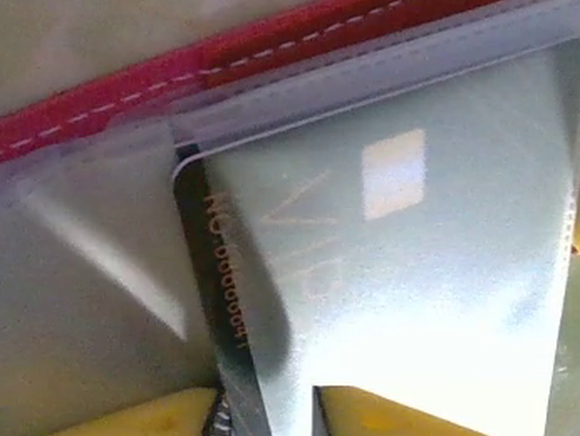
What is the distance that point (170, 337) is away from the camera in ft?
0.270

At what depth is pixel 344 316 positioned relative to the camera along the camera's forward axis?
0.290 ft

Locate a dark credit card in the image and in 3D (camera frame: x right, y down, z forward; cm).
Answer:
[396,238], at (1.3, 0.3, 8.5)

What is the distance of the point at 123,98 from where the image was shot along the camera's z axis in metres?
0.067

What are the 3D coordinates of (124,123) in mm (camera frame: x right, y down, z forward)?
(-17, -10, 68)

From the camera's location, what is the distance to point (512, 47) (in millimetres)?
76

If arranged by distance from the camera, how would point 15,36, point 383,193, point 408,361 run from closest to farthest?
1. point 15,36
2. point 383,193
3. point 408,361

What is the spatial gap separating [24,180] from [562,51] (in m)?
0.064

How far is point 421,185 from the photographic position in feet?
0.268

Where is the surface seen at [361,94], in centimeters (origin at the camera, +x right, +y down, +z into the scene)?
(0.8, -1.3, 7.1)

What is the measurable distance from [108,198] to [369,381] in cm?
5.0

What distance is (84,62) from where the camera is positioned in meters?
0.064

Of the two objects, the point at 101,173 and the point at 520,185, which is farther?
the point at 520,185

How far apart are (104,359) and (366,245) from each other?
35 millimetres

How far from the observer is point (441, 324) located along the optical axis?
0.326 ft

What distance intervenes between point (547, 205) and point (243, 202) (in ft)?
0.157

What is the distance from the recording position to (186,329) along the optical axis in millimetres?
83

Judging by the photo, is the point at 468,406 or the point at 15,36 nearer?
the point at 15,36
